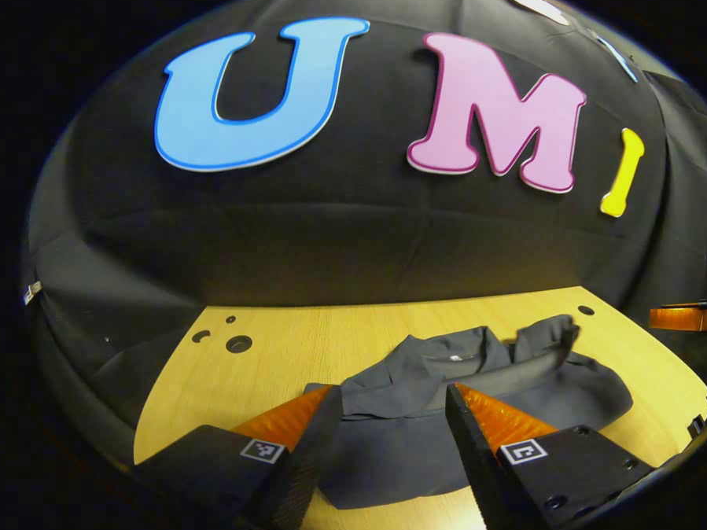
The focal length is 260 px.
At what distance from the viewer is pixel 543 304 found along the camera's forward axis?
0.501 m

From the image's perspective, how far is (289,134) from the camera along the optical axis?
297mm

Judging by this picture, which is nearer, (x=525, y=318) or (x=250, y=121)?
(x=250, y=121)

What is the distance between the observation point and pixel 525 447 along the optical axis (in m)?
0.051

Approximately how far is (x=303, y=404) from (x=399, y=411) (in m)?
0.234

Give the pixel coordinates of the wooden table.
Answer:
[333, 334]

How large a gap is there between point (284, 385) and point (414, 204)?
383 mm

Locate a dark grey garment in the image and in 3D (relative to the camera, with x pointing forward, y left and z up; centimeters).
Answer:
(436, 403), at (29.2, -11.1, -22.2)

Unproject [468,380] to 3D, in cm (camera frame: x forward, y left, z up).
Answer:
(30.6, -16.4, -19.3)

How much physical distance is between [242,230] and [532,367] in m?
0.537

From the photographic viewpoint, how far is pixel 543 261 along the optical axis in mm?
474

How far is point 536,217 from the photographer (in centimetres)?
39.9

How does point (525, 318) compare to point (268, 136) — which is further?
point (525, 318)

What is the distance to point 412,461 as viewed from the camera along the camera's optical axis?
0.678ft

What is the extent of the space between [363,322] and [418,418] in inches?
9.61

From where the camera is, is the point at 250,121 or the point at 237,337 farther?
the point at 237,337

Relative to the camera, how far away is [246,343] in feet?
1.399

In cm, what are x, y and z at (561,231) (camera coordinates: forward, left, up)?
(42.1, -46.2, 9.7)

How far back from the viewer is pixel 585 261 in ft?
1.586
